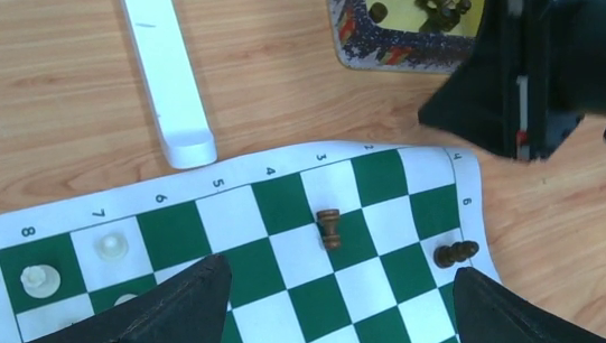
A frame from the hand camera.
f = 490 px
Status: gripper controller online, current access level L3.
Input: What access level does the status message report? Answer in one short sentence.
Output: The reported access level is L3.
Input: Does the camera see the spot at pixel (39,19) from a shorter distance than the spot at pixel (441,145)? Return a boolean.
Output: true
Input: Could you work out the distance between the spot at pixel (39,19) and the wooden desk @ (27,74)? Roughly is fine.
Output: 39 mm
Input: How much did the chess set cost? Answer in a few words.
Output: Can't tell from the photo.
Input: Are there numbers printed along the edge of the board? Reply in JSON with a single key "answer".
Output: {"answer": "yes"}
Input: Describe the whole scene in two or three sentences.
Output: A green-and-white chessboard lies on a wooden surface, with a few white pieces on the left and brown ones further right. Above it are a long white object and an open container holding some dark pieces. Dark gripper fingers show at the bottom edge, and another dark shape, perhaps part of a robot, is at the upper right.
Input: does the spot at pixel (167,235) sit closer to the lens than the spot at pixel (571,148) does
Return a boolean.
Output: true
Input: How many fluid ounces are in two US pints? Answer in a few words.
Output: 32 US fluid ounces.
